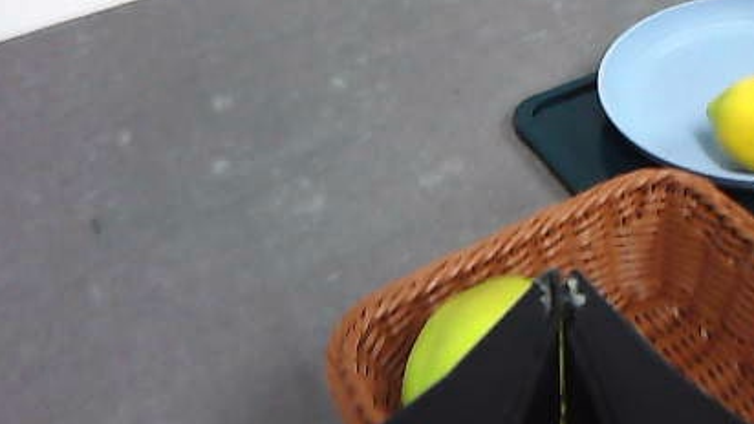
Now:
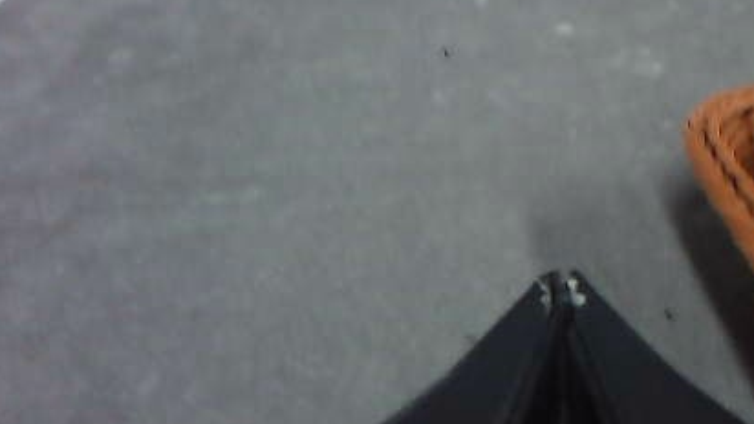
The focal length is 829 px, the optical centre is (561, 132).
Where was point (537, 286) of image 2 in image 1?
on the gripper
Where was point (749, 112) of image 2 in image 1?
[384, 317]
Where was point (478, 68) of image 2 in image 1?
[134, 241]
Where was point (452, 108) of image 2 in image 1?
[114, 304]
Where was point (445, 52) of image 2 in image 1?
[95, 225]
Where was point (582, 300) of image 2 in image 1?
on the gripper
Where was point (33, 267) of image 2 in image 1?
out of view
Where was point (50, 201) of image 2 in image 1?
out of view
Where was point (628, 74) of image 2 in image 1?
[291, 217]
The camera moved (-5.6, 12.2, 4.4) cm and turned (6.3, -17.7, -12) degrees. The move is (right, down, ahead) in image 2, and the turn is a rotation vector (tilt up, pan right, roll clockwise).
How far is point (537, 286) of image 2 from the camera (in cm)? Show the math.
Match in image 1: it moves with the camera, so can't triangulate
Depth by eye ≈ 12.3 cm
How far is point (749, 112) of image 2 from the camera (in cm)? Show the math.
Match in image 1: (384, 317)
Lens distortion: small
Without the rotation = (384, 317) rotated by (-6.3, 17.7, 12) degrees = (596, 395)
Shift in y = 395 − 112 = 283 px
Pixels from centre = 395 − 132 = 263 px
Depth = (focal length × move down − pixels from centre × move ahead) / shift = (829 × 12.2 − 263 × 4.4) / 283 = (10113.8 − 1157.2) / 283 = 8956.6 / 283 = 31.6 cm
